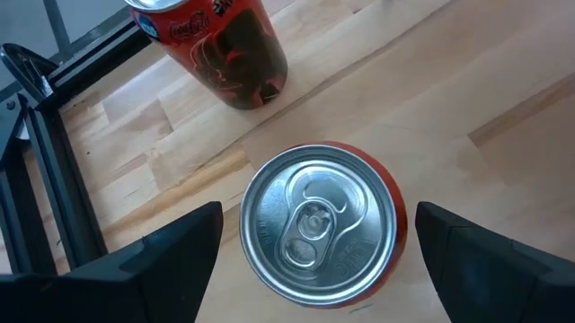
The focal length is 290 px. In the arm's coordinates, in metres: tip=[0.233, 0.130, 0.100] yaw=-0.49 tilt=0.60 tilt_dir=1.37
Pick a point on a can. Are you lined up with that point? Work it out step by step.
Can: at (324, 218)
Going straight down, the gripper lands at: (317, 214)
Gap right in the picture ≈ 0.003 m
Gap up in the picture ≈ -0.002 m
Picture right, in the arm's axes = (cos(yaw), sin(yaw)) = (cos(-0.49), sin(-0.49)) = (0.882, -0.471)
Picture up, in the arm's axes = (-sin(yaw), cos(yaw)) = (0.471, 0.882)
Move = gap right × picture right + gap up × picture up = 0.003 × (0.882, -0.471) + (-0.002) × (0.471, 0.882) = (0.002, -0.003) m
Target = tip + move = (0.233, 0.130) + (0.002, -0.003) = (0.235, 0.127) m
Length of the move = √(0.002² + (-0.003)²) = 0.004 m
Lined up (within 0.02 m)? 0.004 < 0.02, so yes
